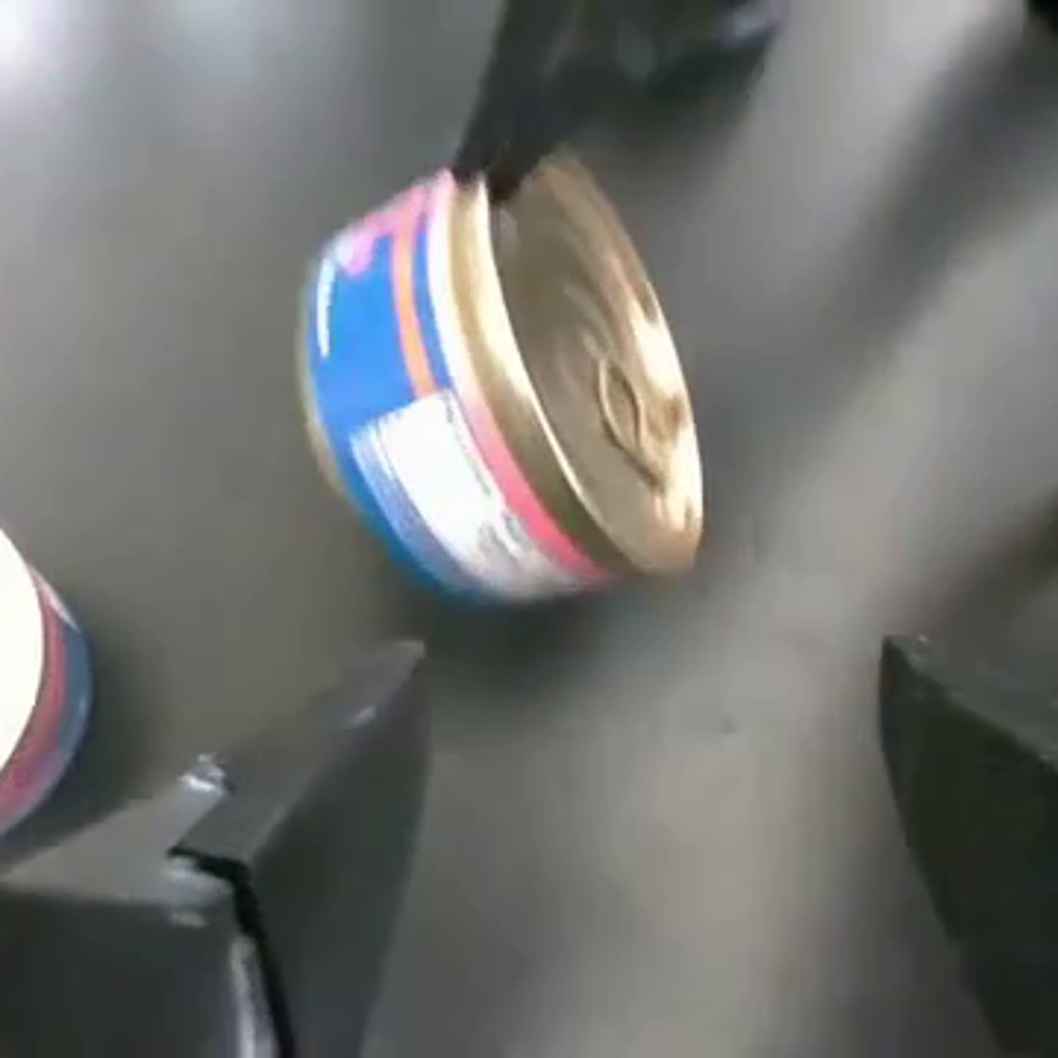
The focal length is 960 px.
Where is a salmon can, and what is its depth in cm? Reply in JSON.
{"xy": [489, 371], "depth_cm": 15.2}
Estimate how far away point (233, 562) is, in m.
0.26
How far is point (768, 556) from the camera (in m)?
0.28
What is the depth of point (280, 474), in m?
0.27
